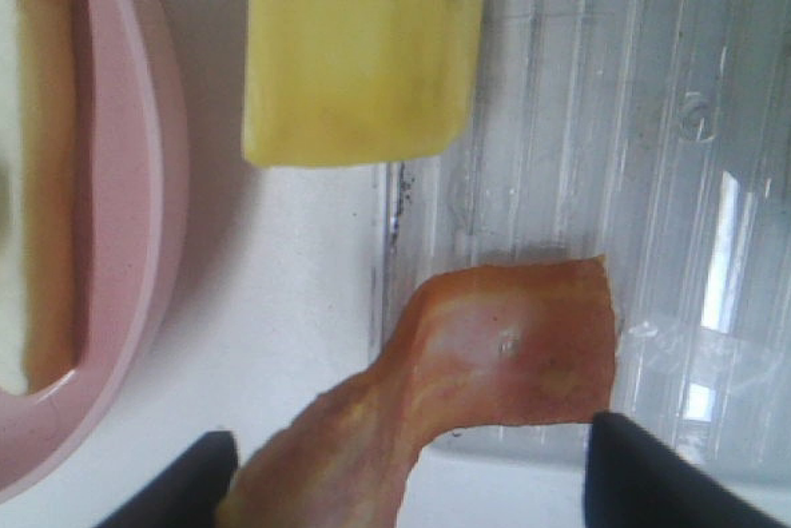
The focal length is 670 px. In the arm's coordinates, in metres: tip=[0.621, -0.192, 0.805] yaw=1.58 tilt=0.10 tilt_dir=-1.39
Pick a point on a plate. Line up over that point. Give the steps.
Plate: at (131, 159)
Going straight down, the gripper lands at: (401, 469)
Error right in the image ≈ -0.071 m
Error up in the image ≈ 0.044 m
Image right, in the arm's axes = (cos(yaw), sin(yaw)) = (cos(1.58), sin(1.58)) = (-0.009, 1.000)
Image up, in the arm's axes = (-sin(yaw), cos(yaw)) = (-1.000, -0.009)
Move = error right × image right + error up × image up = -0.071 × (-0.009, 1.000) + 0.044 × (-1.000, -0.009) = (-0.043, -0.071) m
New position = tip + move = (0.621, -0.192) + (-0.043, -0.071) = (0.578, -0.263) m
Length of the move = √((-0.043)² + (-0.071)²) = 0.083 m
Lined up to begin with (within 0.02 m)? 0.083 ≥ 0.02, so no
